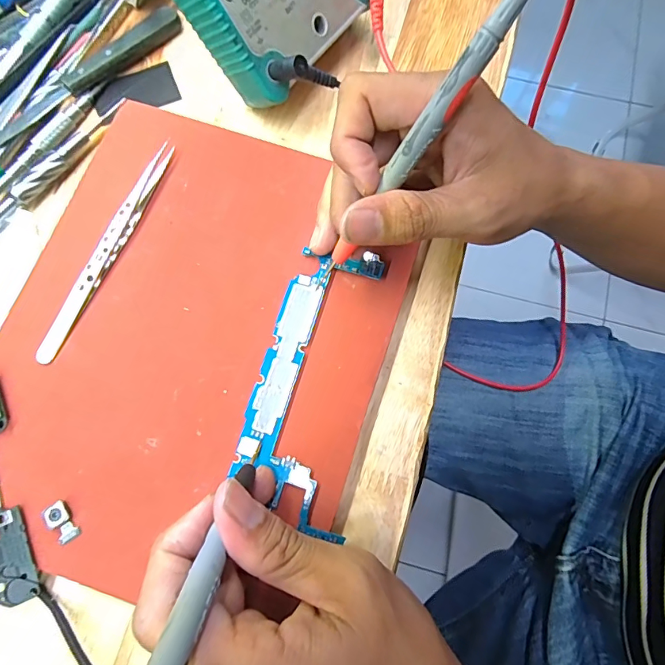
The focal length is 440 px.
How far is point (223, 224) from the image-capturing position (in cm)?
24.3

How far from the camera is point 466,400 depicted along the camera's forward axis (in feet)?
1.18

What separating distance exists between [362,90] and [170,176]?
13.2 centimetres

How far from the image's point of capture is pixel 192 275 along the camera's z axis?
0.24m

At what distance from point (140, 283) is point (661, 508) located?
36.9 cm

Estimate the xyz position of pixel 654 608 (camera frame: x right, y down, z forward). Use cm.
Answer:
(21.7, 18.6, 29.5)

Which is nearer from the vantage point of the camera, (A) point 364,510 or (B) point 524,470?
(A) point 364,510

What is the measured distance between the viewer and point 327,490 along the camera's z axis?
210mm

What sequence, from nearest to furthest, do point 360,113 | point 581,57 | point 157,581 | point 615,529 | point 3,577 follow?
point 157,581, point 360,113, point 3,577, point 615,529, point 581,57

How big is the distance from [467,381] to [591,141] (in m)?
1.10

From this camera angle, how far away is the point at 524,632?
36.1cm

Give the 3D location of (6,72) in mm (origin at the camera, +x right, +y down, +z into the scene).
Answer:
(-195, -155, 262)

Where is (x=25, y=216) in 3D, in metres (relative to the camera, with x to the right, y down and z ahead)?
(-0.176, -0.067, 0.252)

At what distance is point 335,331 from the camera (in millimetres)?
229

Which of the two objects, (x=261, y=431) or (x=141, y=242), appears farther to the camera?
(x=141, y=242)

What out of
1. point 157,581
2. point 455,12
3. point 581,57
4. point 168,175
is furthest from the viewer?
point 581,57

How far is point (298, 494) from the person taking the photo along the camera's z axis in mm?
209

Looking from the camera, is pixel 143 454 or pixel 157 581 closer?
pixel 157 581

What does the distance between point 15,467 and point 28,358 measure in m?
0.05

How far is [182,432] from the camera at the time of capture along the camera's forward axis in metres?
0.22

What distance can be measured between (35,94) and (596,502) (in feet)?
1.56

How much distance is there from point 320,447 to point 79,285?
15.2 centimetres

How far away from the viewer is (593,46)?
131.2cm
